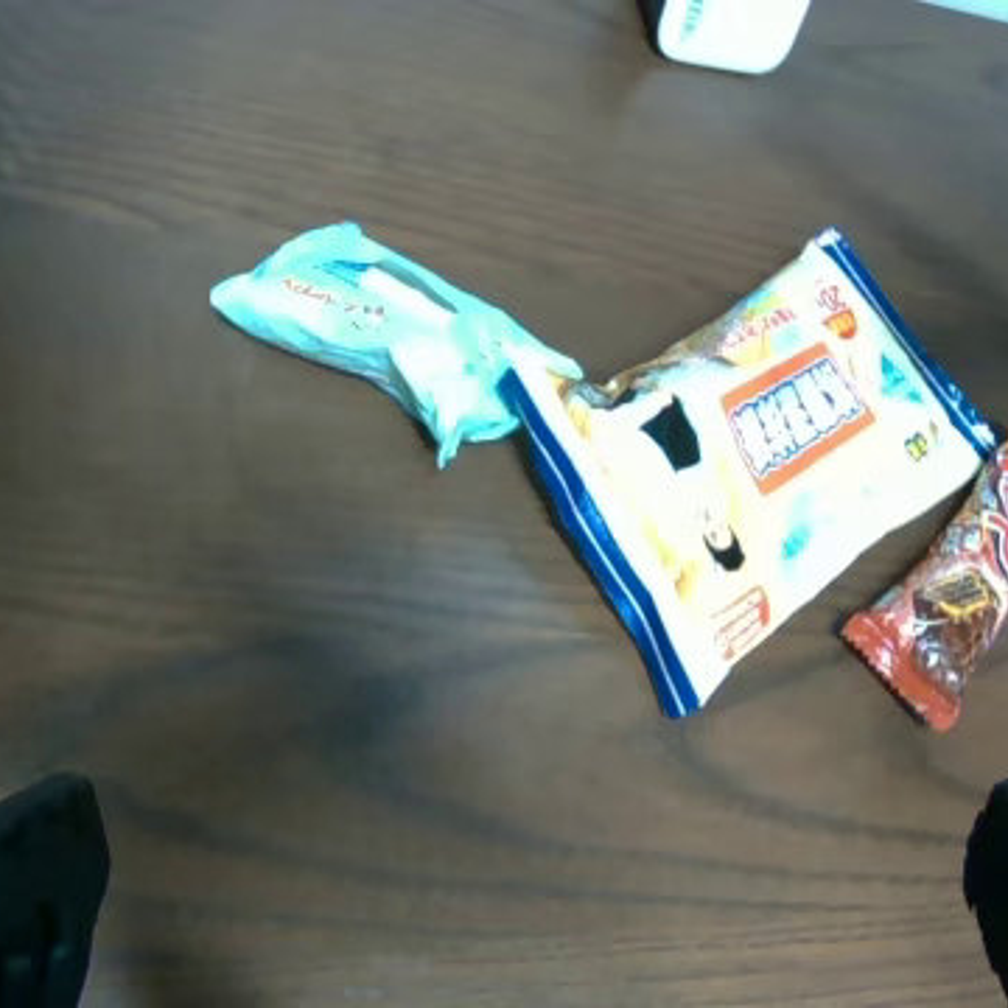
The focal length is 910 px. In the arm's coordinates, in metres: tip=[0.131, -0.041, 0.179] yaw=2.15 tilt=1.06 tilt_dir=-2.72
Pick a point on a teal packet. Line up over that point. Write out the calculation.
Teal packet: at (340, 298)
Spot straight below the gripper: (338, 995)
Gap right in the picture ≈ -0.030 m
Gap up in the picture ≈ 0.228 m
Picture right, in the arm's axes = (cos(yaw), sin(yaw)) = (cos(2.15), sin(2.15)) = (-0.547, 0.837)
Picture up, in the arm's axes = (-sin(yaw), cos(yaw)) = (-0.837, -0.547)
Move = gap right · picture right + gap up · picture up = -0.030 · (-0.547, 0.837) + 0.228 · (-0.837, -0.547) = (-0.174, -0.150) m
Goal = tip + move = (0.131, -0.041) + (-0.174, -0.150) = (-0.043, -0.191) m
Distance to move = √((-0.174)² + (-0.150)²) = 0.230 m
Already lined up (within 0.02 m)? 0.230 ≥ 0.02, so no
